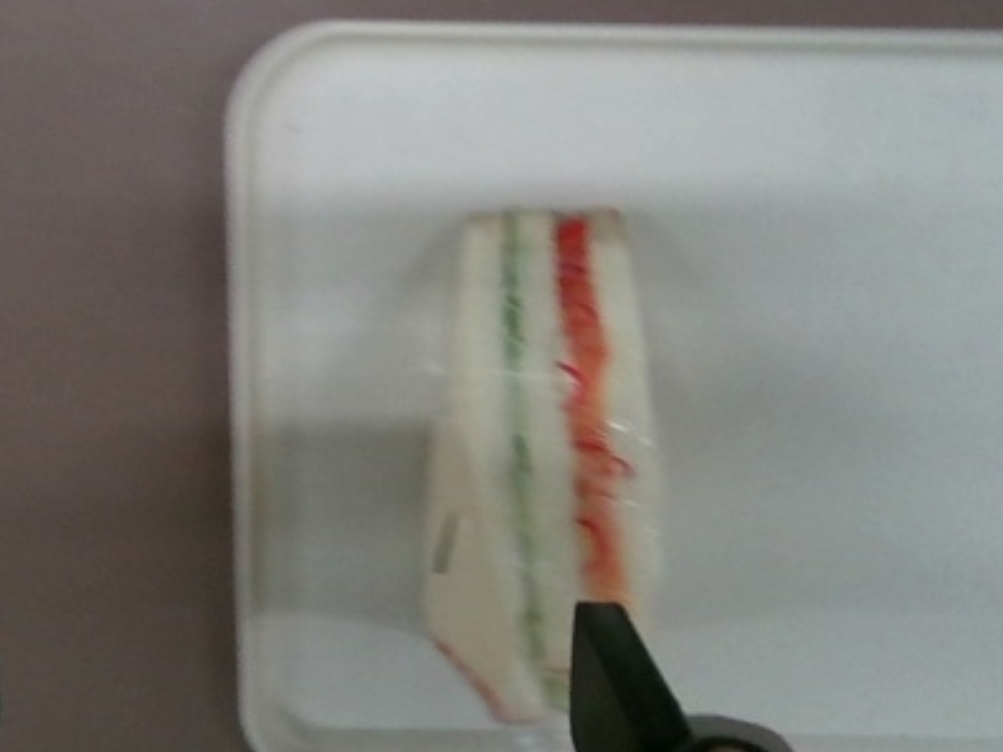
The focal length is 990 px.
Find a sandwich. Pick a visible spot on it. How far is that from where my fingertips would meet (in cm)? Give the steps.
Where the fingertips would meet: at (291, 614), depth ~ 16.3 cm
Sandwich: at (540, 479), depth ~ 25.6 cm
Forward = object depth - fingertip depth = 25.6 - 16.3 = 9.3 cm
Right of the fingertips ~ 5.8 cm
Down from the fingertips ~ -0.5 cm
Distance = sqrt(forward**2 + right**2 + down**2) = sqrt(9.3**2 + 5.8**2 + (-0.5)**2) = 11.0 cm
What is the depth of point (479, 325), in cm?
28.3
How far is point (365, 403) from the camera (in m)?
0.33
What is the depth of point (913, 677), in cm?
34.7
